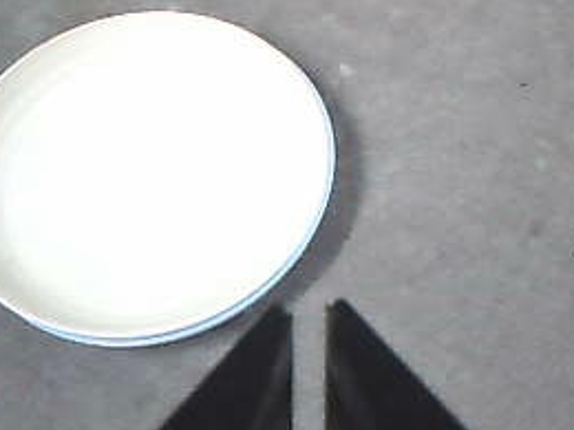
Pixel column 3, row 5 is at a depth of 639 millimeters.
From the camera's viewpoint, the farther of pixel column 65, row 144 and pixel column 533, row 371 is pixel column 65, row 144.
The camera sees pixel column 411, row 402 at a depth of 97 millimeters.
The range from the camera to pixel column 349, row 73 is 573 millimeters.
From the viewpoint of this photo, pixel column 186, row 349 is 508 millimeters away.
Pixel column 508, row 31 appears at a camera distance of 569 millimeters.
